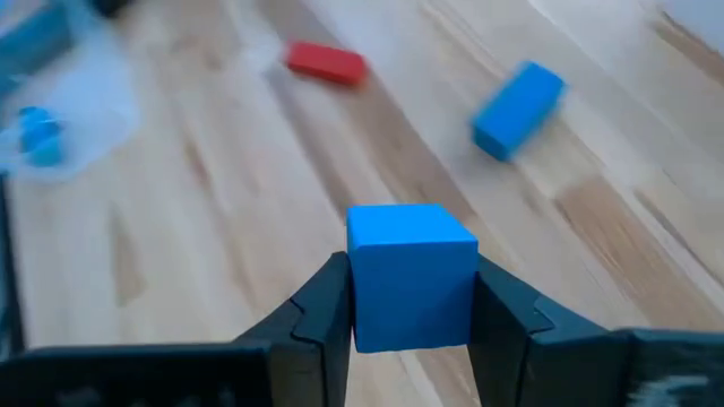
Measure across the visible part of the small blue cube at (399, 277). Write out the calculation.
True size ≈ 3.0 cm
Edges: (353, 280), (476, 272)
Size in pixels = √((476 - 353)² + (280 - 272)²) = 123 px
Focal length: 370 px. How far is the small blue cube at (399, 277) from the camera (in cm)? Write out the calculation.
Depth = focal length × true size / size in pixels = 370 × 3.0 / 123 = 9.0 cm
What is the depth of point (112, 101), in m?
0.384
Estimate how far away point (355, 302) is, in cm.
8.9
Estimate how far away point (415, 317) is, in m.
0.090
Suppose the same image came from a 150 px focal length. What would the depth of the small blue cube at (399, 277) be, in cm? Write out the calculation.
Depth = focal length × true size / size in pixels = 150 × 3.0 / 123 = 3.7 cm
